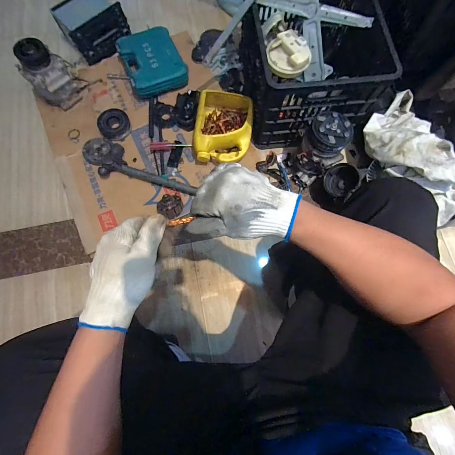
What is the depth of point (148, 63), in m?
0.884
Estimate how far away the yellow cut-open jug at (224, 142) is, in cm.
82.1
